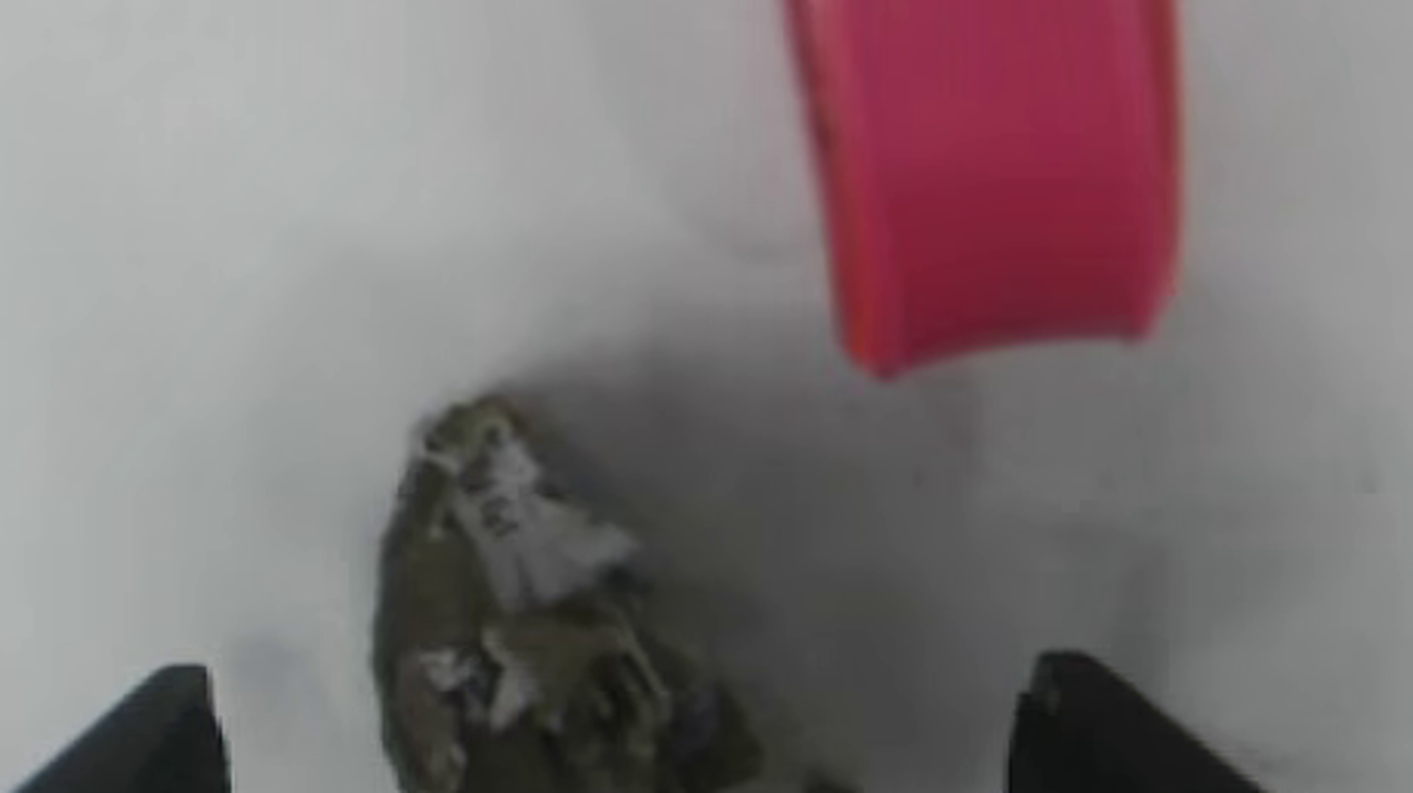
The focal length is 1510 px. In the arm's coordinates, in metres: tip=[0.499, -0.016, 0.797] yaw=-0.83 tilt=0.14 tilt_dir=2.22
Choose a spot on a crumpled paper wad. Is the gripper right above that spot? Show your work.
Crumpled paper wad: pixel (553, 708)
Going straight down, the gripper lands at: (607, 703)
Offset right in the picture: about -0.002 m
Offset up in the picture: about 0.007 m
Picture right, in the arm's axes = (cos(yaw), sin(yaw)) = (cos(-0.83), sin(-0.83)) = (0.675, -0.738)
Picture up, in the arm's axes = (-sin(yaw), cos(yaw)) = (0.738, 0.675)
Move = offset right * picture right + offset up * picture up = -0.002 * (0.675, -0.738) + 0.007 * (0.738, 0.675) = (0.004, 0.006) m
Goal = tip + move = (0.499, -0.016) + (0.004, 0.006) = (0.503, -0.010) m
Distance to move = sqrt(0.004^2 + 0.006^2) = 0.007 m
Lined up (within 0.02 m)? 0.007 < 0.02, so yes
